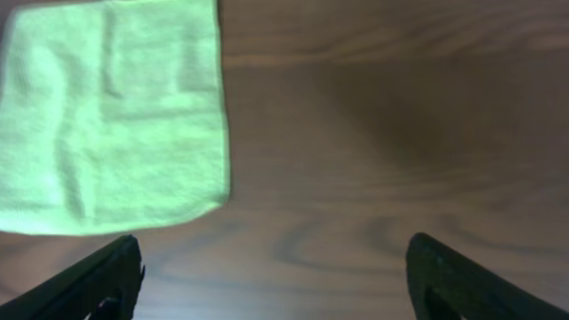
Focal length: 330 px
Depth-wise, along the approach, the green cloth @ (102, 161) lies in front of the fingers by 25 cm.
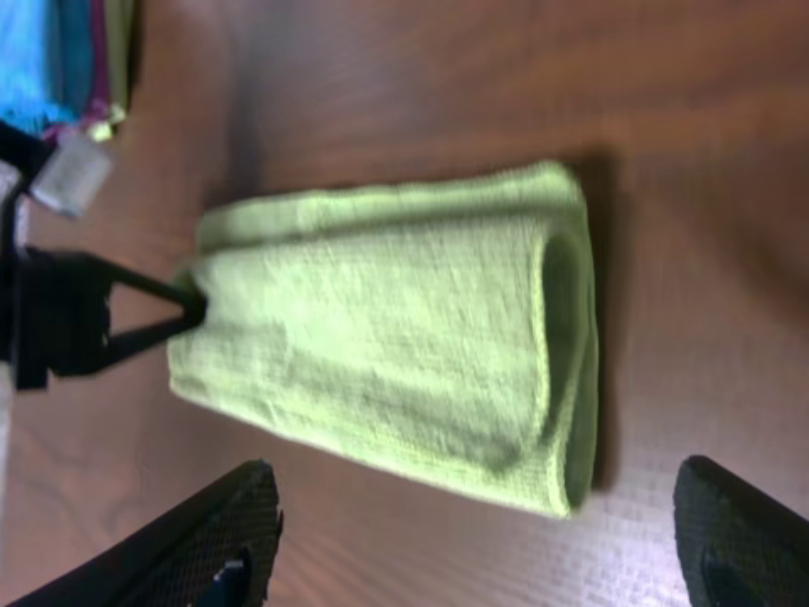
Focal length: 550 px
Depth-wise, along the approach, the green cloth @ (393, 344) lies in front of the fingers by 11 cm.
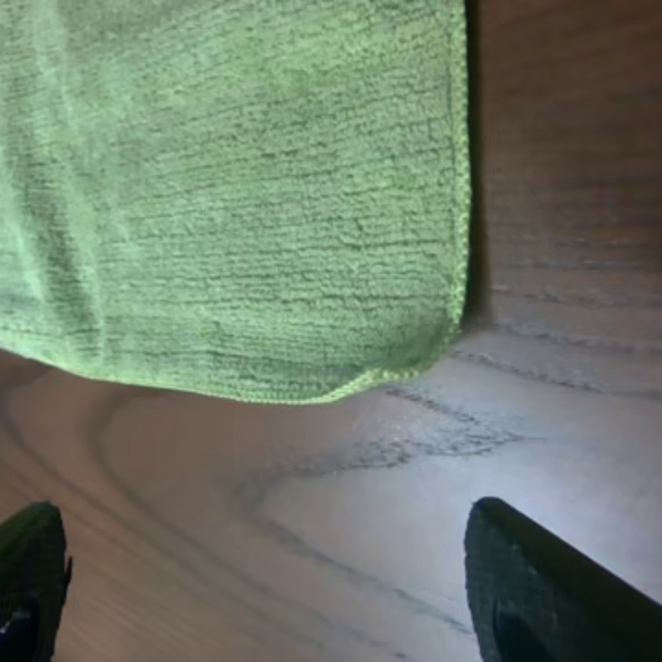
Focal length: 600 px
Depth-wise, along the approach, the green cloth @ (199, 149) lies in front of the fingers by 13 cm.
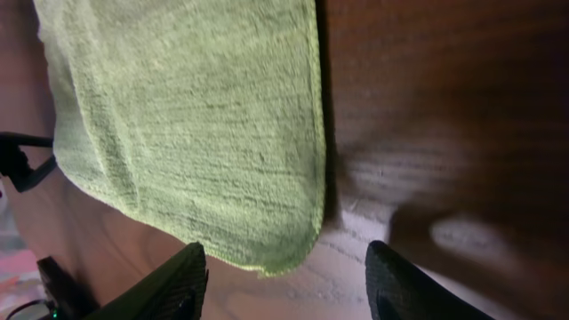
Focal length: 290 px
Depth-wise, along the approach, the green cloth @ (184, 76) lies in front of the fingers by 7 cm.
